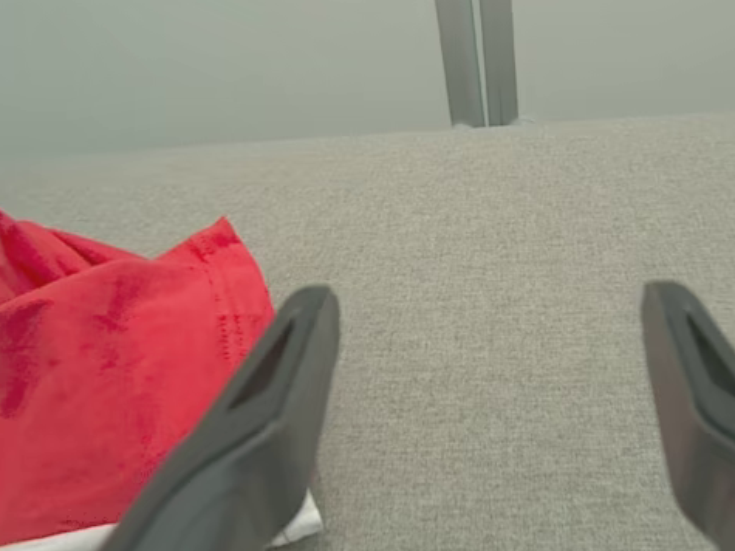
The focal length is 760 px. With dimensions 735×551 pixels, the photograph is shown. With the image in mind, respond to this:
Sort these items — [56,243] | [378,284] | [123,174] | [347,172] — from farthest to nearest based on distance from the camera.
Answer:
1. [123,174]
2. [347,172]
3. [378,284]
4. [56,243]

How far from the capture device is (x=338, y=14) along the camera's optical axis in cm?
77.3

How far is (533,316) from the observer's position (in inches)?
12.57

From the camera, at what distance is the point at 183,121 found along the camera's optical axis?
0.874 metres

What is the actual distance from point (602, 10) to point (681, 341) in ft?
2.330

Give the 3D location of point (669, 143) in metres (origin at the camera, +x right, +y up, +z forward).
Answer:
(0.182, 0.079, 0.440)

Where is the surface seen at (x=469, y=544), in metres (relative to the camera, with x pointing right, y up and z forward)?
(0.033, -0.085, 0.244)

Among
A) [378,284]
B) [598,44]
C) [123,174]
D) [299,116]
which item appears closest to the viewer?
[378,284]

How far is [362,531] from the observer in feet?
0.836

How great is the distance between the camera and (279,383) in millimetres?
92

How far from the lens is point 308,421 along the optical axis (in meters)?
0.094

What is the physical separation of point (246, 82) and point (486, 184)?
18.94 inches

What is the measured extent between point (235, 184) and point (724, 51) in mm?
525

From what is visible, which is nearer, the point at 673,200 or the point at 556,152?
the point at 673,200

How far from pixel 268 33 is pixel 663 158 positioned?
1.634 ft

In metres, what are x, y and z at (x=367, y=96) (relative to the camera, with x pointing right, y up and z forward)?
(0.002, 0.191, 0.820)

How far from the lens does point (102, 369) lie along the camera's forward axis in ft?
0.886

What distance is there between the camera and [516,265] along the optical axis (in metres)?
0.351

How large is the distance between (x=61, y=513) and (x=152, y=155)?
0.337 m

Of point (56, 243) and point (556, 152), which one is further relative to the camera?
point (556, 152)

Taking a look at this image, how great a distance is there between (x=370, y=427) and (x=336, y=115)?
59.6 centimetres

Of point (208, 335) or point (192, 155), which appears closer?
point (208, 335)

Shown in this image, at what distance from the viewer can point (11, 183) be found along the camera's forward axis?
0.537 m
